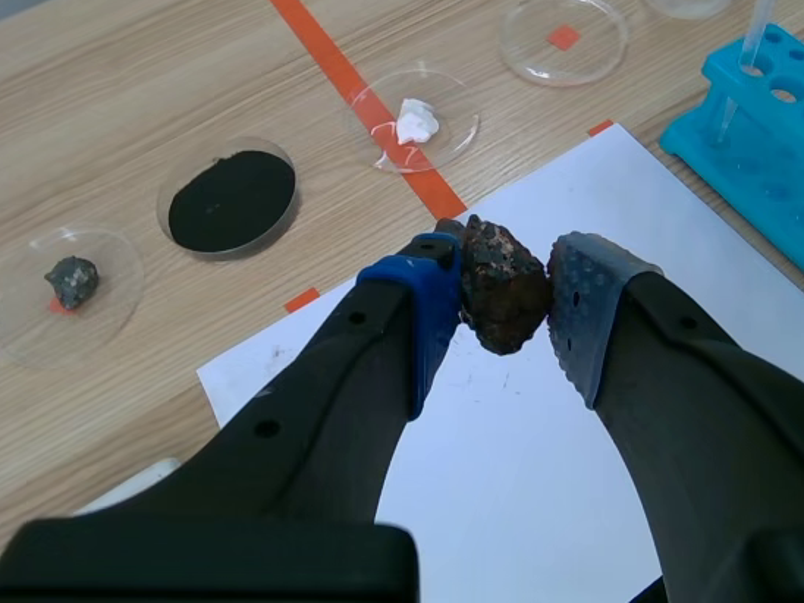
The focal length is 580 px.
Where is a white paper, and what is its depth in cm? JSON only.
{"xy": [509, 484], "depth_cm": 27.3}
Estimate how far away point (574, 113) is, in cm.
38.2
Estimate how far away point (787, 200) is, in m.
0.322
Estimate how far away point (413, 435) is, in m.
0.288
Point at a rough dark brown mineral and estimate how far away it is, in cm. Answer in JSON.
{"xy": [75, 279], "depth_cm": 33.0}
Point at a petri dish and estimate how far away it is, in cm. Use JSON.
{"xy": [564, 38], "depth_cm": 41.5}
